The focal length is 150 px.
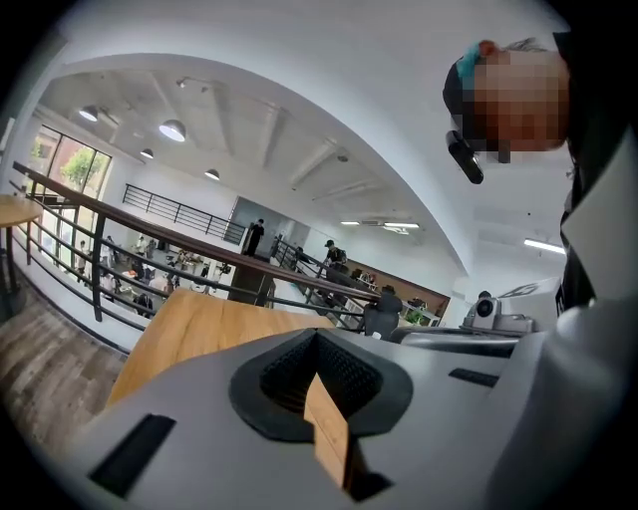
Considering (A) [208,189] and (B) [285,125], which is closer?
(B) [285,125]

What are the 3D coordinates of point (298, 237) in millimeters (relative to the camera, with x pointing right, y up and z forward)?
(-855, 835, 7101)

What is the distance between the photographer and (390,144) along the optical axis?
111.4cm

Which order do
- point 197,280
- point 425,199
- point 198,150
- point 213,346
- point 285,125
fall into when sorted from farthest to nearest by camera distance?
1. point 198,150
2. point 285,125
3. point 425,199
4. point 197,280
5. point 213,346

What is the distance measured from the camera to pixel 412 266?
4.621m

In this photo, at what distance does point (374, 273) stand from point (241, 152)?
6.963 meters

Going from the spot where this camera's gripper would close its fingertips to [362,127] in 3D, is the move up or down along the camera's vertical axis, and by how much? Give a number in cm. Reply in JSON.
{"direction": "up", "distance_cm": 108.5}

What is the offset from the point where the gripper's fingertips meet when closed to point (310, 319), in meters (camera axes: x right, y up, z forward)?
(-0.049, -0.389, 0.873)

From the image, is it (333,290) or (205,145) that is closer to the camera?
(333,290)

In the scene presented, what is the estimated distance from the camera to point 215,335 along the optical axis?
47.9 centimetres

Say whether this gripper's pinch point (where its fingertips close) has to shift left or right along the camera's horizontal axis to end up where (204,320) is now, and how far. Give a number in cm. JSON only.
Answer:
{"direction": "left", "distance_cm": 47.9}

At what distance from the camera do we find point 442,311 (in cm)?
338.9

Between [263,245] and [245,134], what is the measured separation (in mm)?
4482

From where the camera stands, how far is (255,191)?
5.762m

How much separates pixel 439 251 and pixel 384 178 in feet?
13.848

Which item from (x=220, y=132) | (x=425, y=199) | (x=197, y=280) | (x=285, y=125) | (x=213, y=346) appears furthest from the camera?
(x=220, y=132)

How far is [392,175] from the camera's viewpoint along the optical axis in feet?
4.106

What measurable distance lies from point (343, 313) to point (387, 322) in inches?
17.93

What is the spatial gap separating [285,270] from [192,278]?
61.0 centimetres

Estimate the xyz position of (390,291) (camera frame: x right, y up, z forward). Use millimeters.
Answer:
(2616, -1293, 4936)

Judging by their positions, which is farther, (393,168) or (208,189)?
(208,189)

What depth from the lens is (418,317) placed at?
144.4 centimetres

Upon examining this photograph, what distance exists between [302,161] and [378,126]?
380.8 cm

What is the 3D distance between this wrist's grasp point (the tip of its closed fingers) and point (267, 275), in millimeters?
922

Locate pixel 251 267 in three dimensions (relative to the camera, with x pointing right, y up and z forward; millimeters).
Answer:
(-411, -79, 909)

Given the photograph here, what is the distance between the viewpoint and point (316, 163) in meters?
3.790

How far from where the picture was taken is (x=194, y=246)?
0.740 meters
